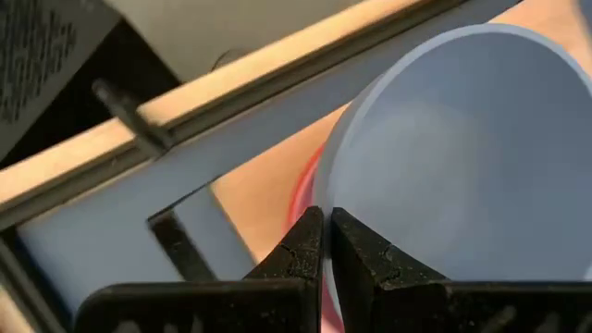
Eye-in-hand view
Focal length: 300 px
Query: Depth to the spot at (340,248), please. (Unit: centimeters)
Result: around 8.4 cm
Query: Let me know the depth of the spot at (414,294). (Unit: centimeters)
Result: around 4.4 cm
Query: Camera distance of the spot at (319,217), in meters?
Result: around 0.093 m
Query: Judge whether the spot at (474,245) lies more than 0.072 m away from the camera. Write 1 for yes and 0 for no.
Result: 1
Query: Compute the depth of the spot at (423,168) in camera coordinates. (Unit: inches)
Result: around 6.2 in
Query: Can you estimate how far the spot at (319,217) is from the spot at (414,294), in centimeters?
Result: around 5.1 cm
